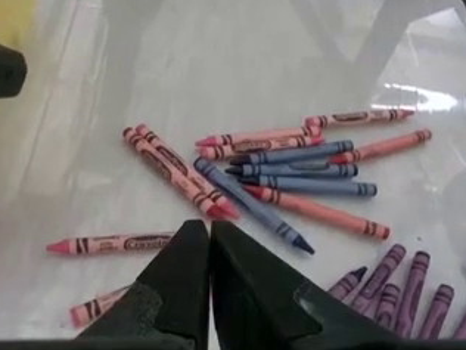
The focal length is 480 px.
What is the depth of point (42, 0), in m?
0.430
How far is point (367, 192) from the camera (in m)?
0.317
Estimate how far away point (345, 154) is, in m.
0.337
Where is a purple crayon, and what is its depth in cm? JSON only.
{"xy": [393, 257], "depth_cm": 28.6}
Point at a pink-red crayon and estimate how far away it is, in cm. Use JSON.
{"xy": [397, 143], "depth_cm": 35.4}
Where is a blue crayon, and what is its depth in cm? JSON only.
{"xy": [220, 179], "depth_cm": 30.6}
